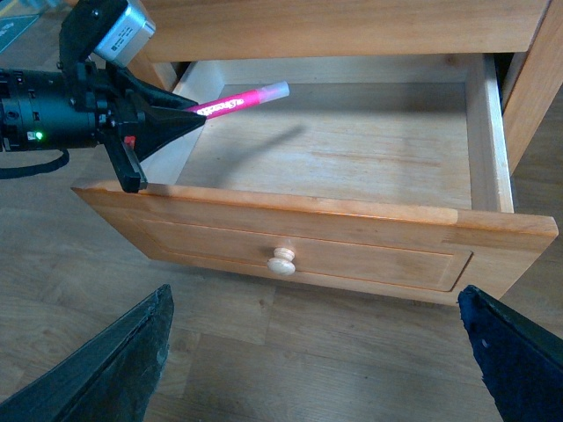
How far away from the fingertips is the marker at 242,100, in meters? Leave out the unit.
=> 0.27
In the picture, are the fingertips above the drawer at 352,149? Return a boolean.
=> false
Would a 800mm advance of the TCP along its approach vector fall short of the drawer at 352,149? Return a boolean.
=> false
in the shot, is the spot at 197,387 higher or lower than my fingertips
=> lower
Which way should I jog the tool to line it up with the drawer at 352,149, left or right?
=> right
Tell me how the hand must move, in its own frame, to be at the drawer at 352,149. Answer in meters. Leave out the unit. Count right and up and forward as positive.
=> [0.07, -0.07, 0.32]
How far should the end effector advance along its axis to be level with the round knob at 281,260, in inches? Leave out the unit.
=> 6
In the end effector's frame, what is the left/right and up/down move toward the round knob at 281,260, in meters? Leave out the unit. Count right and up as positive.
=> [-0.01, -0.11]
